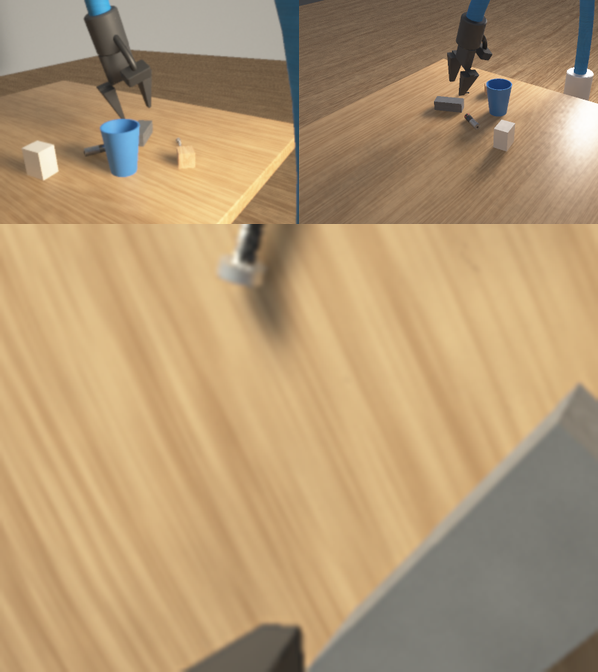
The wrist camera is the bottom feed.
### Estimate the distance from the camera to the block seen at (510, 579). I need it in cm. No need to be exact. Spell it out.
Fifteen centimetres.

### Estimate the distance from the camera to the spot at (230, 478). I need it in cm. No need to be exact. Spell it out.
Twenty-two centimetres.

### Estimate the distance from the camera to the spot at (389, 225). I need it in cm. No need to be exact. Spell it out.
Seventeen centimetres.

